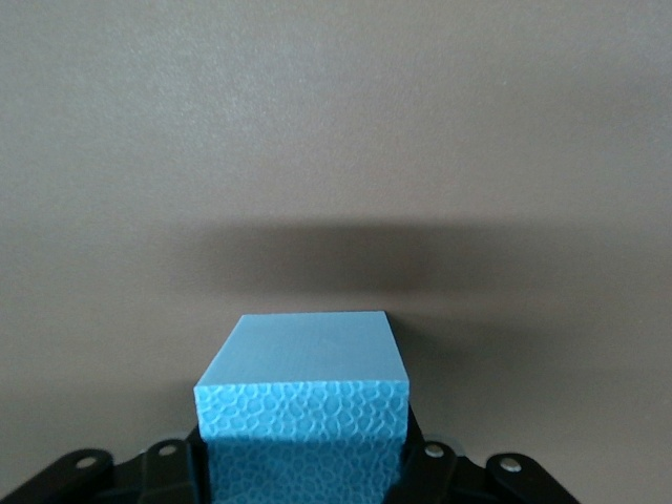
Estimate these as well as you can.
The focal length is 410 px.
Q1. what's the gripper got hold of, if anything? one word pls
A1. Block

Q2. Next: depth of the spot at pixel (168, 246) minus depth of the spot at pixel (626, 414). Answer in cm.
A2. Approximately -3.3 centimeters.

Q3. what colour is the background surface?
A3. Greyish beige

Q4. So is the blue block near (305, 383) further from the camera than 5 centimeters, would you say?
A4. Yes.

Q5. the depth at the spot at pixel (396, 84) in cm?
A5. Approximately 14.9 centimeters.

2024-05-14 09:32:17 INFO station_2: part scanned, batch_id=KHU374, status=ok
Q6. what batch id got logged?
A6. The logged batch ID is KHU374.

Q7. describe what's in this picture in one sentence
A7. A light blue block with a textured front face sits between black gripper fingers, in front of a plain grey surface with a soft shadow on it.

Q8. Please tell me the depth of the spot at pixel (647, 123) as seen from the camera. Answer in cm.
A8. Approximately 15.9 centimeters.

